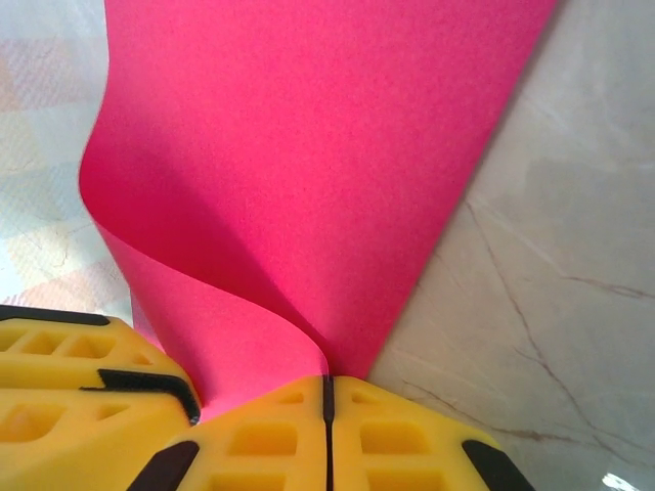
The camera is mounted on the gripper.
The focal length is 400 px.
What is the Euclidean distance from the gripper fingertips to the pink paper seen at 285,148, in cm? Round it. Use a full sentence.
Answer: The Euclidean distance from the gripper fingertips to the pink paper seen at 285,148 is 6 centimetres.
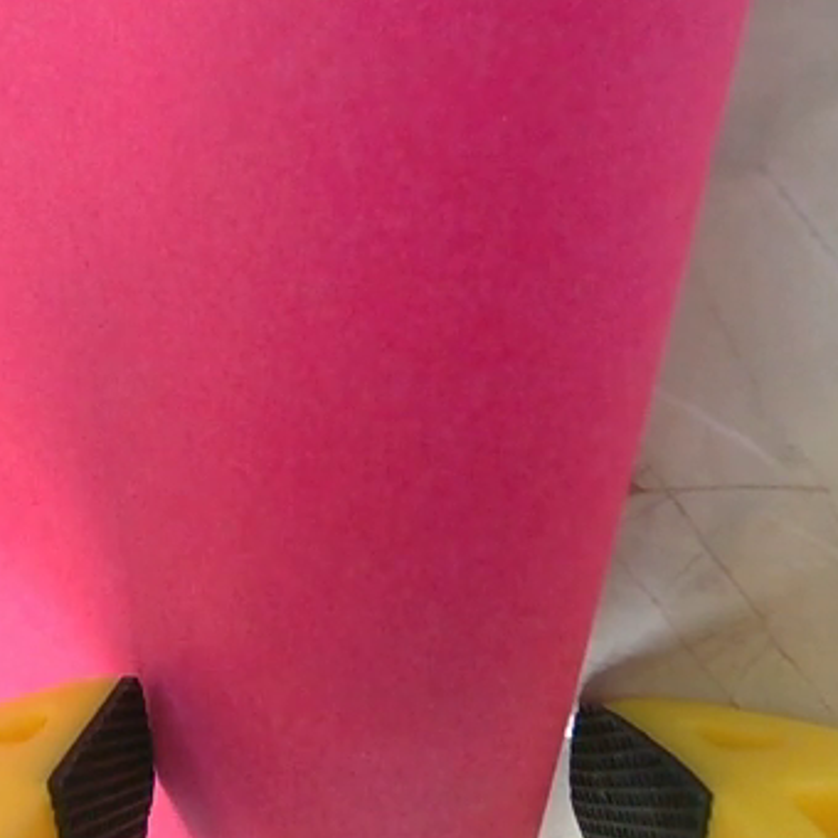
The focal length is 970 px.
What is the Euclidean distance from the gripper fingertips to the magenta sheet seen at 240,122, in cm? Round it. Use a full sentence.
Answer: The Euclidean distance from the gripper fingertips to the magenta sheet seen at 240,122 is 6 centimetres.
